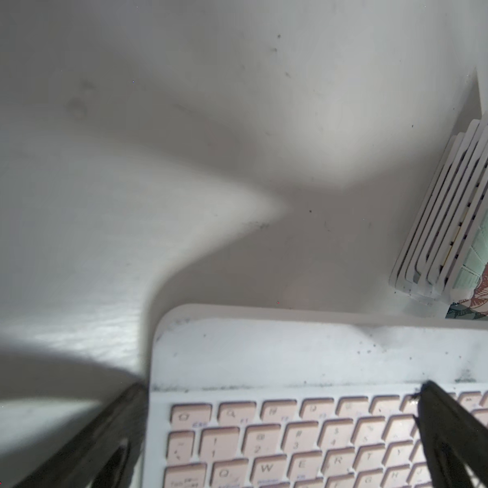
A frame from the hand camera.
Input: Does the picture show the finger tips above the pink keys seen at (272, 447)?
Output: Yes.
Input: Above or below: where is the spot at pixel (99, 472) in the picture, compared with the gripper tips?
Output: Below.
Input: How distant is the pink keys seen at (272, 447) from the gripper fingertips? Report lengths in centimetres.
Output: 2.7 centimetres.
